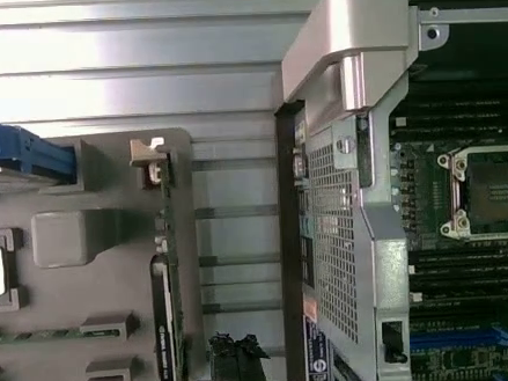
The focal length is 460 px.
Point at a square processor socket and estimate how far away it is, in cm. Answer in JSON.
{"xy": [501, 183], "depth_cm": 36.6}
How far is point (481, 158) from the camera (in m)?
0.365
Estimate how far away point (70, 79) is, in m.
0.375
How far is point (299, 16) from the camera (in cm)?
37.8
